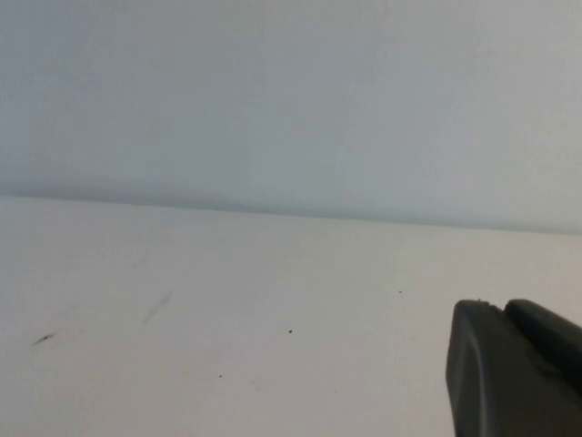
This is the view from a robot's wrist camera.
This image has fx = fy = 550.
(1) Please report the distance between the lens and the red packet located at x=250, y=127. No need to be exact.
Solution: no red packet visible
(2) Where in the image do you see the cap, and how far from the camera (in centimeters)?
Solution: can't see any cap
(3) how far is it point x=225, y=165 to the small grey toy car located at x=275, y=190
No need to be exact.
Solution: not in this picture
